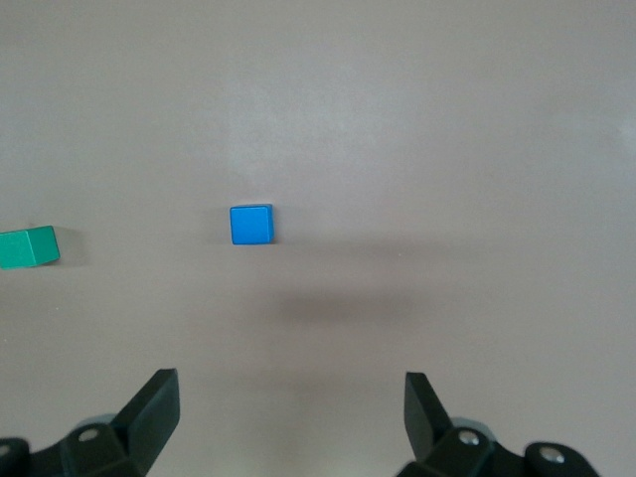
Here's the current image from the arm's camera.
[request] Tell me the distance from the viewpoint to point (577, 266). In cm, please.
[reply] 55.6 centimeters
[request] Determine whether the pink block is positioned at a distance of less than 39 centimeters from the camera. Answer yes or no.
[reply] not in the image
